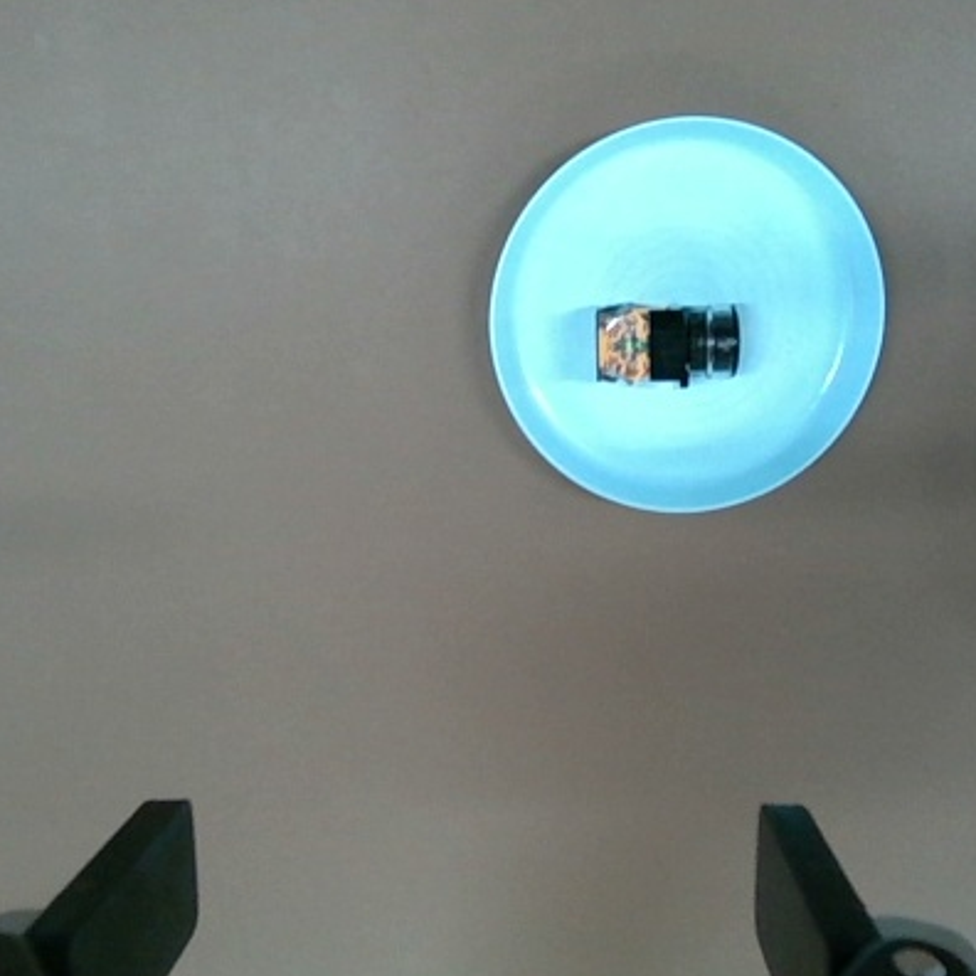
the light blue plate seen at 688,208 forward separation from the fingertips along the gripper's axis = 0.301 m
